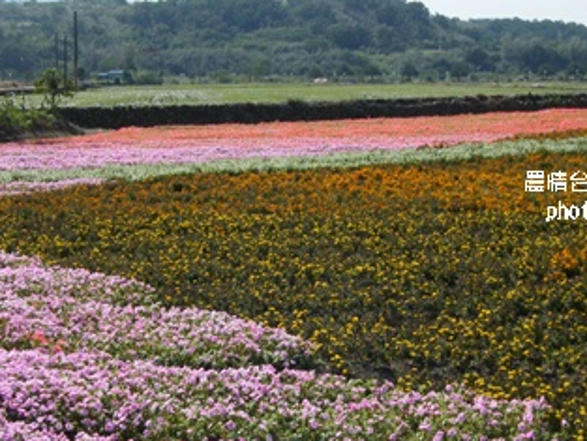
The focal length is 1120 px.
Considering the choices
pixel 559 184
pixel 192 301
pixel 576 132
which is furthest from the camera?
pixel 576 132

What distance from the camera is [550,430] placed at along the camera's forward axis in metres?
8.20

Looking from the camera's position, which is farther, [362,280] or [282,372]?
[362,280]

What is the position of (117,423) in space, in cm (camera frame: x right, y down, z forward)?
(-128, 147, 818)

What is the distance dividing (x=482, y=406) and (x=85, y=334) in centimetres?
385

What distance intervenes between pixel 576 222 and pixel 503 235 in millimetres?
1412

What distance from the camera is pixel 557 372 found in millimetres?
9253

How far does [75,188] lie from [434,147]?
914 centimetres

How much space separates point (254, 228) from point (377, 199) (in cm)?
251

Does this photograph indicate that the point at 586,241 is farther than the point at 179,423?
Yes

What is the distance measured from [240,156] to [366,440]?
19.0 meters

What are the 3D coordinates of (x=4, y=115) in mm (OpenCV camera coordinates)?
(-9508, -3458, 36921)

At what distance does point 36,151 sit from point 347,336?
67.9 feet

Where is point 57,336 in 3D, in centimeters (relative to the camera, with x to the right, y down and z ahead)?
(-216, 106, 1029)

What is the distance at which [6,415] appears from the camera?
8.48m

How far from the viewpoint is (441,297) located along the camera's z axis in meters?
11.2

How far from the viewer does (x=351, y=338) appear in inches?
395

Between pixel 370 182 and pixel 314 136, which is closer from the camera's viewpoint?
pixel 370 182

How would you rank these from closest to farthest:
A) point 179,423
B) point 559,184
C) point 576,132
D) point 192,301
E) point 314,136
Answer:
1. point 179,423
2. point 192,301
3. point 559,184
4. point 576,132
5. point 314,136

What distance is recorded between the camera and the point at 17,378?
29.5 feet

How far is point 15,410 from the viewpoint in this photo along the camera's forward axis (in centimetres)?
847

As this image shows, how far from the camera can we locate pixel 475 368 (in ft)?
31.1

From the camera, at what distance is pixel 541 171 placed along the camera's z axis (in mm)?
18403
